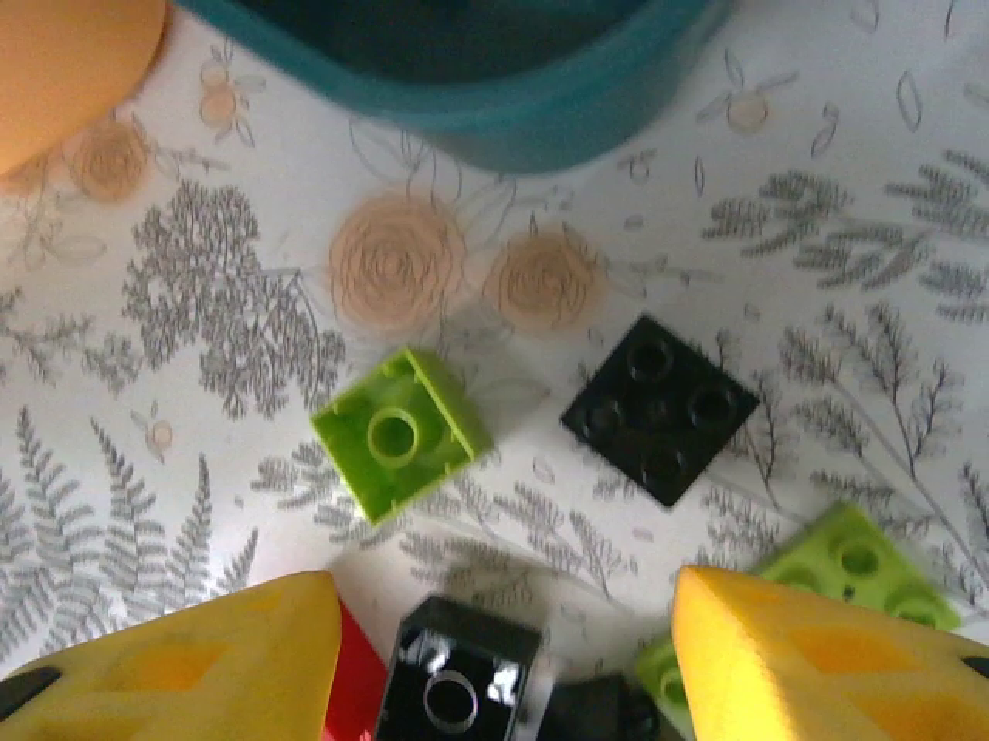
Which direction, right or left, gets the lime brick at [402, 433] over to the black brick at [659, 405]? right
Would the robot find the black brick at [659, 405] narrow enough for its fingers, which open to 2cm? No.
